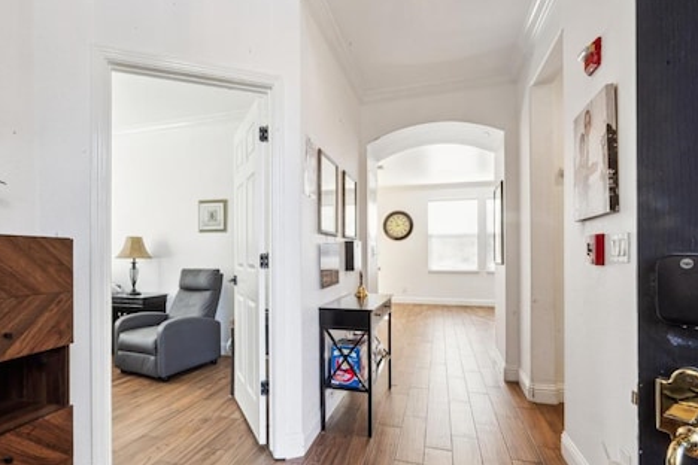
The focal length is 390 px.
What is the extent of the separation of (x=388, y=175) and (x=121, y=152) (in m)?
4.94

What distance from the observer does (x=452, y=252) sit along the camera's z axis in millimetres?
9126

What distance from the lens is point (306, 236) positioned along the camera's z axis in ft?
7.75

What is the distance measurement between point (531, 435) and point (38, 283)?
275 centimetres

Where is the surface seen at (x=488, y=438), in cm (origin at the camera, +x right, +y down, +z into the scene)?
(85, 127, 243)

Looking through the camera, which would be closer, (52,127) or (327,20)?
(52,127)

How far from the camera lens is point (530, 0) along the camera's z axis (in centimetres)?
279

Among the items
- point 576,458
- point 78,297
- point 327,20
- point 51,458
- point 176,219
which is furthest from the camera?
point 176,219

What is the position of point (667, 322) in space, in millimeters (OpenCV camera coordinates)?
(396, 116, 532)

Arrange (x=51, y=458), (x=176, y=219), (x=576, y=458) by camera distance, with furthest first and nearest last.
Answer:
(x=176, y=219) > (x=576, y=458) > (x=51, y=458)

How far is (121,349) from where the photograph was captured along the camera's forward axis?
3.39 m

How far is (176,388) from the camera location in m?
3.13

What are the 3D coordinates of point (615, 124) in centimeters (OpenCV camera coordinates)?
(103, -41, 170)

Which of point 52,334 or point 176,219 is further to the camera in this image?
point 176,219

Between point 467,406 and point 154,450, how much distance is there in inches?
85.9

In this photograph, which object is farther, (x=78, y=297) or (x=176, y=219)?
(x=176, y=219)

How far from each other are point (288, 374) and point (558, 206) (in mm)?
2370

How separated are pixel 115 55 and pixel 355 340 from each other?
6.85 feet

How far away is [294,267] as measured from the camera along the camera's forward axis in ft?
7.17

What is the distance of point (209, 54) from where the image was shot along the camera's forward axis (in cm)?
206

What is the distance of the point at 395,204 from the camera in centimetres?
942

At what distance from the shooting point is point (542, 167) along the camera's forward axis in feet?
10.4

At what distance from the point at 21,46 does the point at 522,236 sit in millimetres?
3478
